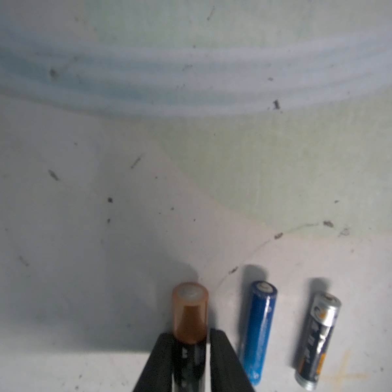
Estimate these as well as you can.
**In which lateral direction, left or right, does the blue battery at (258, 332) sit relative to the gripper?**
right

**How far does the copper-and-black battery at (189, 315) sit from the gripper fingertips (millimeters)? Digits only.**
18

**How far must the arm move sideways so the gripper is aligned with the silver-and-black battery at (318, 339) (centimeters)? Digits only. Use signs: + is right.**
5.3

